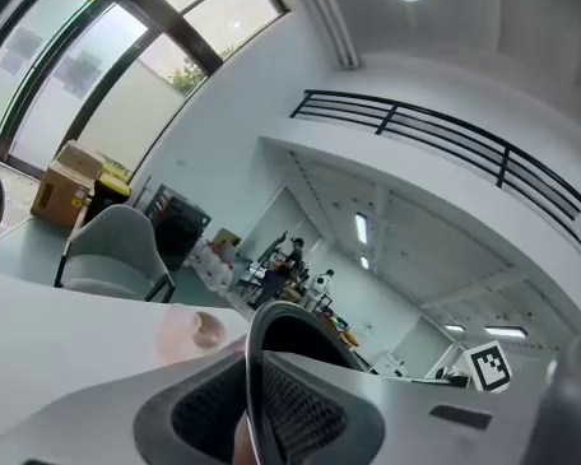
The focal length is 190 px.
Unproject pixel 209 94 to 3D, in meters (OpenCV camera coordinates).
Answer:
(-1.175, -2.227, 2.617)

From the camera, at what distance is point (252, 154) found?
372.4 cm

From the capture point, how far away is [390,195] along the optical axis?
127.70 inches

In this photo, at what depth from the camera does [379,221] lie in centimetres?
430.9

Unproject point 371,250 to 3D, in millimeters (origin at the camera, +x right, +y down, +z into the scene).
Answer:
(2587, 528, 6137)

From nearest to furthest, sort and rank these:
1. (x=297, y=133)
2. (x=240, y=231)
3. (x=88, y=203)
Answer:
(x=88, y=203), (x=297, y=133), (x=240, y=231)

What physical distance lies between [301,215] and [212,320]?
224.74 inches

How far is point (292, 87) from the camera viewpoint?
11.885 ft

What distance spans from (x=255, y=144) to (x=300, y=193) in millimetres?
2053

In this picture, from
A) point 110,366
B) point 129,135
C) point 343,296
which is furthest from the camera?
point 343,296

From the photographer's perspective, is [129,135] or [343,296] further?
[343,296]

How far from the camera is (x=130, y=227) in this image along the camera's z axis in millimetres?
869

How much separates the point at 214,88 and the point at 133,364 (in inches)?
142.25

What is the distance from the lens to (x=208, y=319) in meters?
0.509

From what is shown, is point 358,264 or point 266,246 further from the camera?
point 358,264

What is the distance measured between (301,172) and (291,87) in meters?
1.994

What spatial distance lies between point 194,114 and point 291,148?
1.717 meters

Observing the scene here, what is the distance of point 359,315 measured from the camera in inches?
250.15

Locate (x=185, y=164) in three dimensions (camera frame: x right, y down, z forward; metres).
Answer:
(-1.669, -1.154, 2.837)

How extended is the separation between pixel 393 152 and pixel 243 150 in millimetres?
2514

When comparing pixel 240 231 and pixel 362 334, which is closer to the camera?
pixel 240 231

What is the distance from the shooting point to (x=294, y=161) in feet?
15.038

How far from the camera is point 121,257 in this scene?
0.854m
